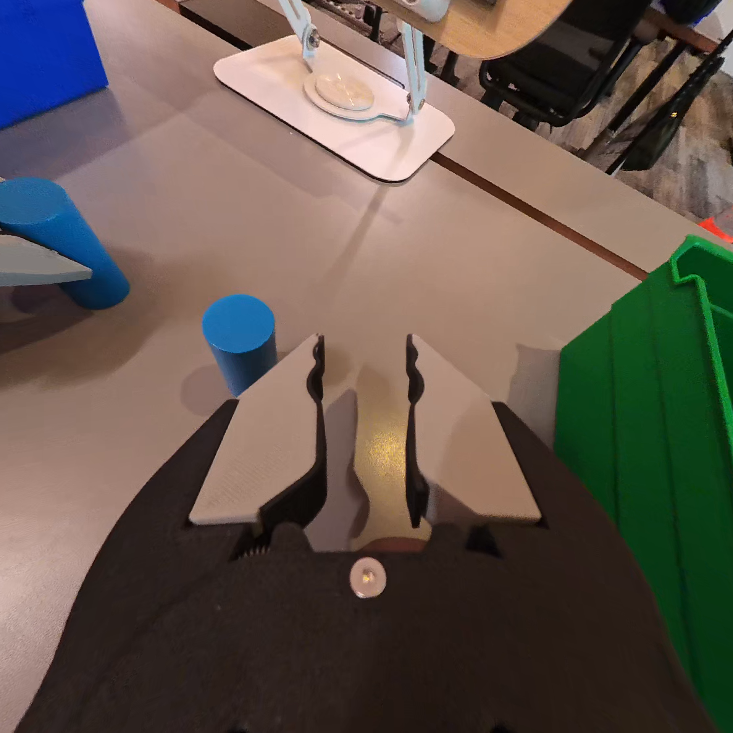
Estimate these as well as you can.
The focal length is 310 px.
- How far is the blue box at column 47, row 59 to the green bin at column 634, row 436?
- around 44.4 centimetres
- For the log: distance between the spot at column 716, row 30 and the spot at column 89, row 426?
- around 251.2 centimetres
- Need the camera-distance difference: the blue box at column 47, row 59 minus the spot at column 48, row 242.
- around 8.1 centimetres
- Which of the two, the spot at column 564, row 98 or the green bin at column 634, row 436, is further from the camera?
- the spot at column 564, row 98
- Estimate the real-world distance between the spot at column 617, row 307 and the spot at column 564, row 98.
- around 173.5 centimetres
